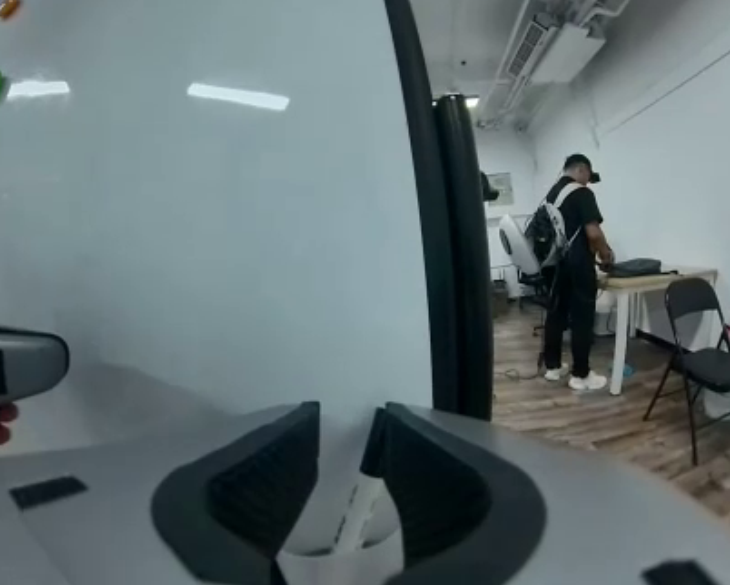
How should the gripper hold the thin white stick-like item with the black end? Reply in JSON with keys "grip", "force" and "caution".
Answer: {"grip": "pinch across the narrow body with both jaws", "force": "light to moderate", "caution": "keep it from twisting or slipping, and don't press it hard into the white panel"}
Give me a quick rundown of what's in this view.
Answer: A glossy white panel with a black edge fills most of the left side, and dark gripper jaws are at the bottom next to a white stick-like item with a black end. On the right is a room with a wood-look floor, where someone in dark clothes and a cap stands at a table. A black chair sits in front of the table at the right edge.
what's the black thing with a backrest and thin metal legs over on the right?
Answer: It's a folding chair.
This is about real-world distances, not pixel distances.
need distance the spot at pixel (335, 407) to the spot at pixel (246, 228)
Answer: 4.7 inches
how far away is the spot at pixel (266, 95) from the camera in this shot
Answer: 5.2 inches
How much is the distance from the person at (572, 266) to the spot at pixel (266, 95)?
Answer: 87.9 inches
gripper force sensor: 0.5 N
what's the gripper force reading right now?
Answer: The gripper force sensor reads 0.5 N.
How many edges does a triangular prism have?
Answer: A triangular prism has 9 edges.
the depth at the spot at pixel (160, 66)?
Answer: 4.5 inches
